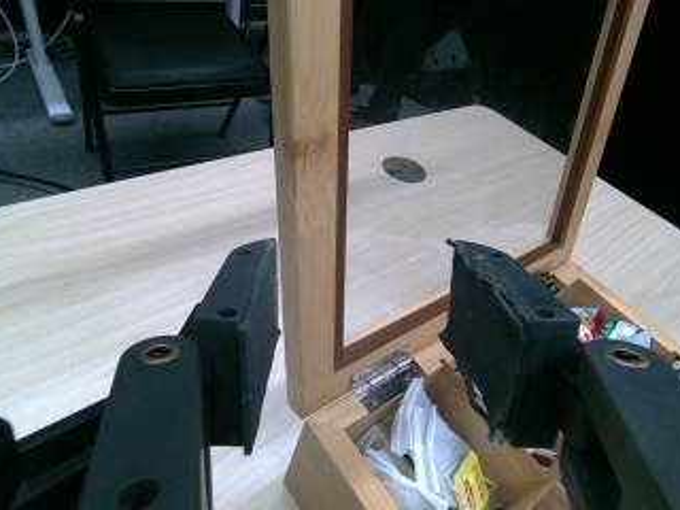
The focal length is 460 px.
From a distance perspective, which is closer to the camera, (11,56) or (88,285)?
(88,285)

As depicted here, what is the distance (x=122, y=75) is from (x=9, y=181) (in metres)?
0.569

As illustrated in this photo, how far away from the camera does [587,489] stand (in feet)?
0.213

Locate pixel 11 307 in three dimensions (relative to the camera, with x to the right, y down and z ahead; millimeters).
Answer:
(-210, 33, 286)

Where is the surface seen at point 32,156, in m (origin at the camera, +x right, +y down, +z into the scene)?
(-0.910, -0.293, 1.324)

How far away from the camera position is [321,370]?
0.646ft

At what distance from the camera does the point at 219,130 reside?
1557 millimetres

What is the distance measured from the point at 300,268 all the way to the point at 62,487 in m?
0.112

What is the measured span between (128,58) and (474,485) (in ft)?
3.554

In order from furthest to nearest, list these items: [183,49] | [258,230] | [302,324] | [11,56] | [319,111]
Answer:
1. [11,56]
2. [183,49]
3. [258,230]
4. [302,324]
5. [319,111]

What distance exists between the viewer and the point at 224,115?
1.660 m

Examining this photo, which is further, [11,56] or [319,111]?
[11,56]

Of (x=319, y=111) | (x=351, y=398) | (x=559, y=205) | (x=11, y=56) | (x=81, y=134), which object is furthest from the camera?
(x=11, y=56)

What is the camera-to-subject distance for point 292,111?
0.455ft

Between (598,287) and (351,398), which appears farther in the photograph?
(598,287)

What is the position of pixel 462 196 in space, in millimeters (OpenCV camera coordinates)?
(60, -29, 228)

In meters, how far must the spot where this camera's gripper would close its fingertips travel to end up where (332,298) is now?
0.071

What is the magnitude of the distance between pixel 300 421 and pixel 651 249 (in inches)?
17.01

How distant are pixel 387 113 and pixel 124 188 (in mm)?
300

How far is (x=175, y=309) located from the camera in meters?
0.313

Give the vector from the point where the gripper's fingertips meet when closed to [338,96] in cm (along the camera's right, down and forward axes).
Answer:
(-0.7, -5.7, 3.3)

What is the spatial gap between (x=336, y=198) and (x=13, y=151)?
1.535 meters

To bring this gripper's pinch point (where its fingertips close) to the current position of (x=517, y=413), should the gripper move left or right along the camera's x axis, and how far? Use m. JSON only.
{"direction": "right", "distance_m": 0.022}

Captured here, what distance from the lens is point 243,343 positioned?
0.077 m

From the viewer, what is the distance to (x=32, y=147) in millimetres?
1349

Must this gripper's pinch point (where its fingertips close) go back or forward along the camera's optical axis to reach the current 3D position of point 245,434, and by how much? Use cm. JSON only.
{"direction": "back", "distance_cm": 3.1}

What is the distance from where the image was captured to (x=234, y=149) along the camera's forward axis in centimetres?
152.1
